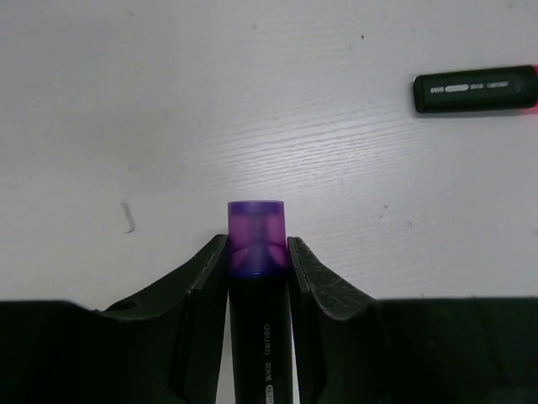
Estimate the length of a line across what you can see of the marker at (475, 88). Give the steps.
Actual span ≈ 2.5 cm
Edges: (475, 70), (477, 110)
Apparent span = √((477 − 475)² + (110 − 70)²) = 40 px
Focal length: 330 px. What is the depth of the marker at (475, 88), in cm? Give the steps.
Distance from the camera = focal length × actual span ÷ apparent span = 330 × 2.5 ÷ 40 = 20.6 cm
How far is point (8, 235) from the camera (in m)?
0.185
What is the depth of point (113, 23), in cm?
19.9
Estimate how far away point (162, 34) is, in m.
0.200
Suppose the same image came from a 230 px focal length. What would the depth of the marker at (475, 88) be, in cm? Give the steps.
Distance from the camera = focal length × actual span ÷ apparent span = 230 × 2.5 ÷ 40 = 14.4 cm
